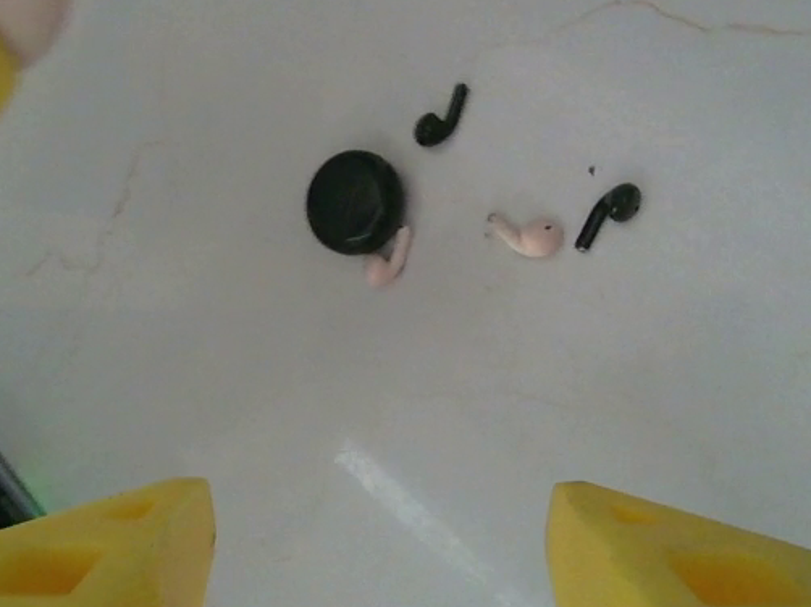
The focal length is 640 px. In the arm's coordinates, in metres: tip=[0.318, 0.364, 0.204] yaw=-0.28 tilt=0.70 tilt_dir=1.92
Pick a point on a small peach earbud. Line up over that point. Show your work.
Small peach earbud: pixel (538, 241)
Going straight down, the gripper lands at: (578, 399)
Gap right in the image ≈ -0.014 m
Gap up in the image ≈ 0.065 m
Image right, in the arm's axes = (cos(yaw), sin(yaw)) = (cos(-0.28), sin(-0.28)) = (0.961, -0.276)
Image up, in the arm's axes = (-sin(yaw), cos(yaw)) = (0.276, 0.961)
Move = gap right × image right + gap up × image up = -0.014 × (0.961, -0.276) + 0.065 × (0.276, 0.961) = (0.004, 0.066) m
New position = tip + move = (0.318, 0.364) + (0.004, 0.066) = (0.322, 0.430) m
Length of the move = √(0.004² + 0.066²) = 0.066 m
Lined up already (within 0.02 m)? 0.066 ≥ 0.02, so no
